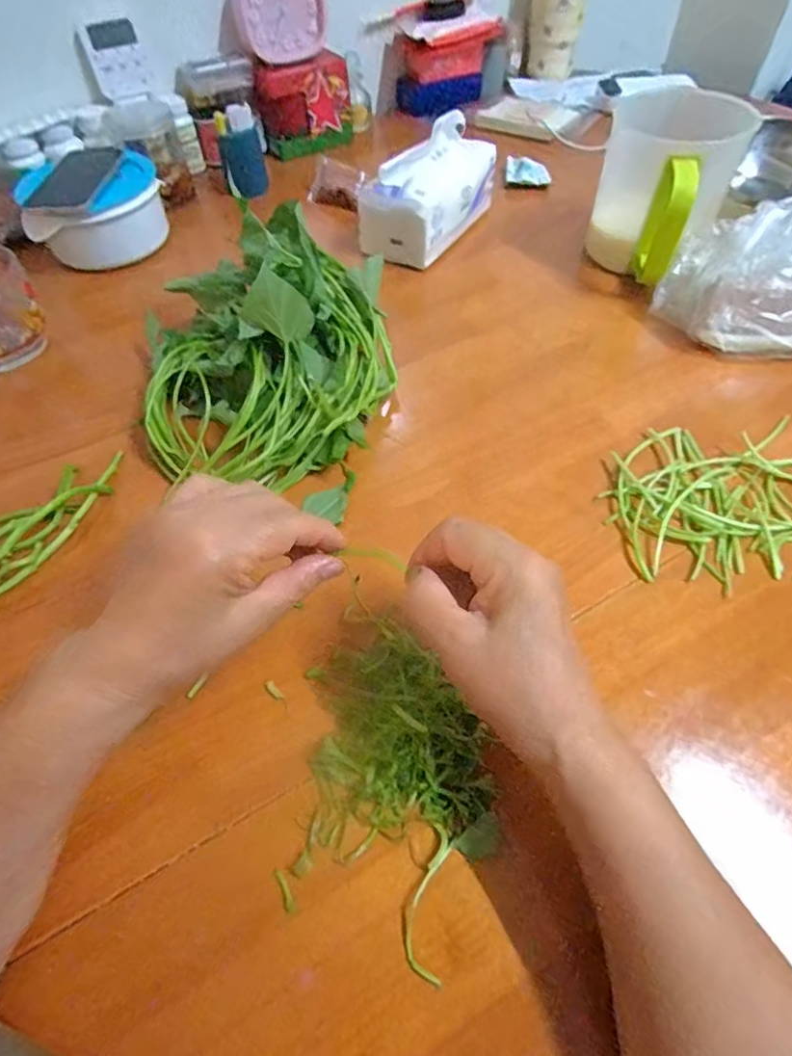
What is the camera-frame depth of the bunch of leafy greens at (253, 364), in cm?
44.7
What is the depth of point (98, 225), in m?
0.628
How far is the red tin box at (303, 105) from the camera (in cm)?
81.6
